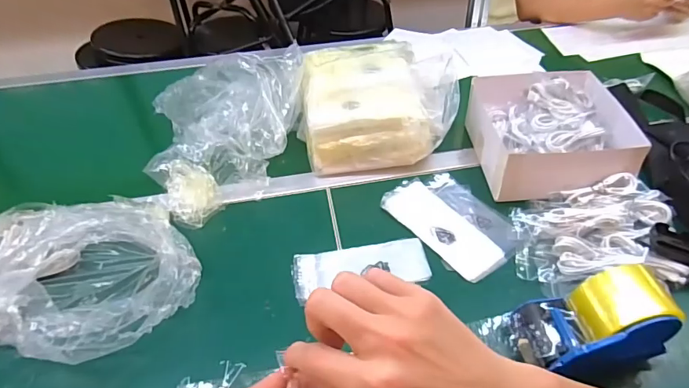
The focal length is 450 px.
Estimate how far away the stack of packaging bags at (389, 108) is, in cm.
74.5
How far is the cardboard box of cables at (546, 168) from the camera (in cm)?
70.5
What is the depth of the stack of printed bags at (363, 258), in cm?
58.6
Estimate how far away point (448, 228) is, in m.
0.632
